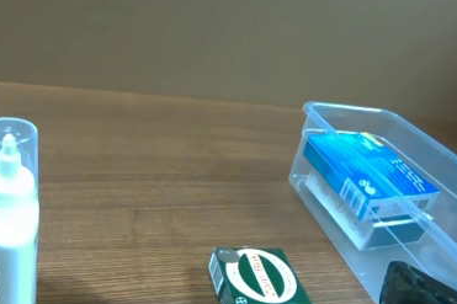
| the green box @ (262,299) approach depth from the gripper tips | 13.6 centimeters. |
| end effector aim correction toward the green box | Right: 5.1 centimeters, down: 15.6 centimeters. |
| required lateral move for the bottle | Left. |
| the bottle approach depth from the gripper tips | 9.3 centimeters. |
